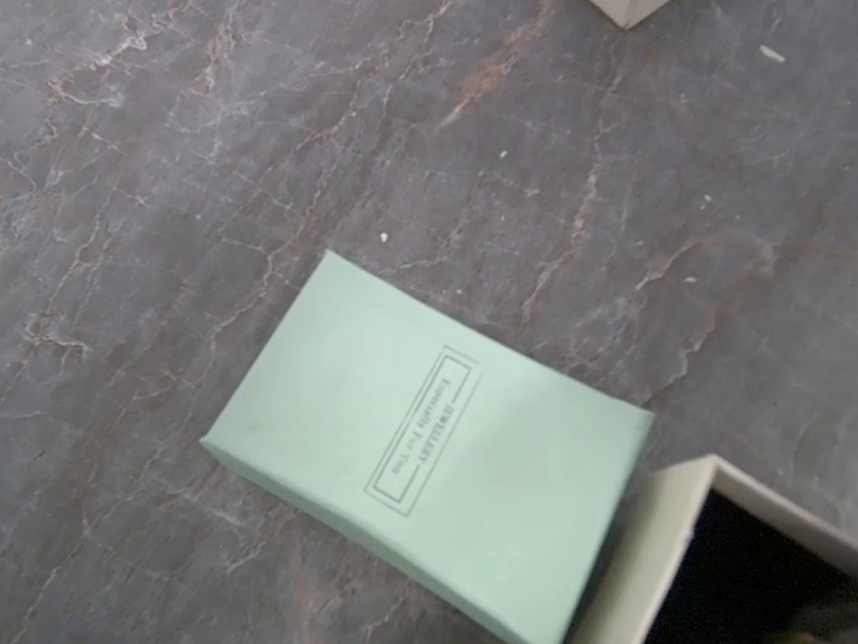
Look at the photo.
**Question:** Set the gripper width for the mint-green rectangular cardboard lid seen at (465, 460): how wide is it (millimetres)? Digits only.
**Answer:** 48

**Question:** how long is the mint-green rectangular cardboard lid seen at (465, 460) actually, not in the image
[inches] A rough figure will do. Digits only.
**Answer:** 3

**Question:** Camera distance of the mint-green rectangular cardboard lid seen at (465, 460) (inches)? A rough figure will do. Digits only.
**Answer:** 4

